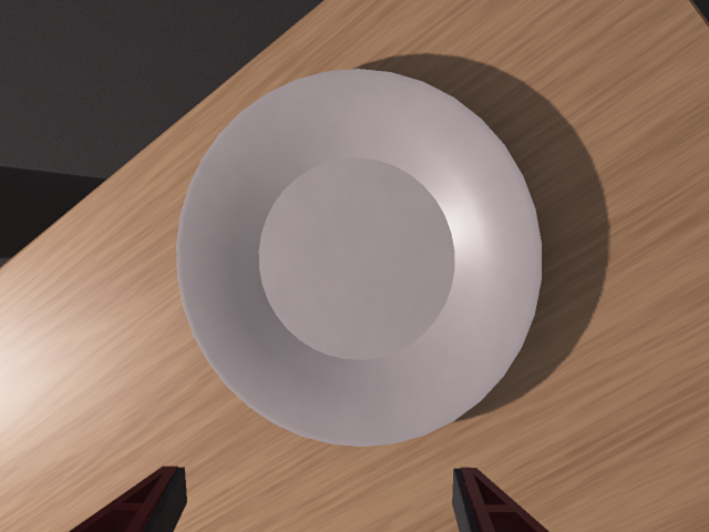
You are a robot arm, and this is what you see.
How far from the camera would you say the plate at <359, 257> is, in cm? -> 28.4
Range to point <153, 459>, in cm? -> 32.5
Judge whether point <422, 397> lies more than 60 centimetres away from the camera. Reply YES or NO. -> NO
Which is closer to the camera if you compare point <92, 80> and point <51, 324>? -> point <51, 324>
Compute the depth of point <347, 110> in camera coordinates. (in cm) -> 27.1
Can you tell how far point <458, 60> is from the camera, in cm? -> 27.0
